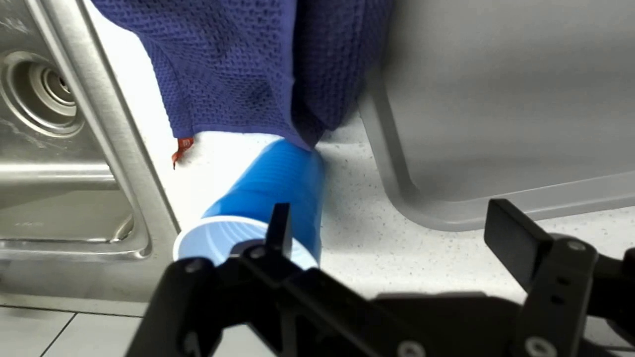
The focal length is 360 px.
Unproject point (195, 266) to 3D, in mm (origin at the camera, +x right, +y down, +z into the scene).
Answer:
(-37, 27, 107)

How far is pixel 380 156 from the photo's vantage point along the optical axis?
0.274 meters

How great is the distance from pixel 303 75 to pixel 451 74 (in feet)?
0.360

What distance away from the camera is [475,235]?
1.059ft

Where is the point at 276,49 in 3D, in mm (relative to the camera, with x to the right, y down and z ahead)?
(-22, -63, 182)

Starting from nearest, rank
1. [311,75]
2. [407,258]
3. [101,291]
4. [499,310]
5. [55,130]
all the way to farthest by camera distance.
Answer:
1. [499,310]
2. [311,75]
3. [407,258]
4. [101,291]
5. [55,130]

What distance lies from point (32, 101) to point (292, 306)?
0.578 m

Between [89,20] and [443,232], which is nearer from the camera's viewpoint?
[89,20]

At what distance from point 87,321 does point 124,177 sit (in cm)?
27.1

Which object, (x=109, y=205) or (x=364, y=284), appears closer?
(x=364, y=284)

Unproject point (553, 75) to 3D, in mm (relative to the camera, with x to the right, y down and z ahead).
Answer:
(152, -65, 237)

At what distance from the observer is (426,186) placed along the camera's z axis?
300mm

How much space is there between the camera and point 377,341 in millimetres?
71

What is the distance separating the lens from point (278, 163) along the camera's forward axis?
245 mm

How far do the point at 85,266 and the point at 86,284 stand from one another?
0.126 feet

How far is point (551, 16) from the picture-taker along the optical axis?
0.718 feet

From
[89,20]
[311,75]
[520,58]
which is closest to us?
[311,75]

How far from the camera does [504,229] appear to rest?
0.145 metres

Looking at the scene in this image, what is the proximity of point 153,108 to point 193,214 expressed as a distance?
0.374 feet

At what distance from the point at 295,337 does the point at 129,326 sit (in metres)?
0.478

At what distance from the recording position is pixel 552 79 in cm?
23.9

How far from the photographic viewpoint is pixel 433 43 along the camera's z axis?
0.778 feet

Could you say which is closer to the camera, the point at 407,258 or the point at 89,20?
the point at 89,20
